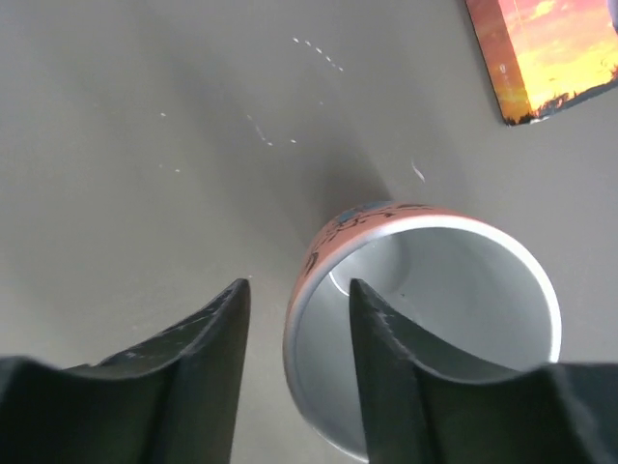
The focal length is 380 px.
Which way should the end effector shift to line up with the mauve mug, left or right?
right
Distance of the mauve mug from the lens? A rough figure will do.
5 inches
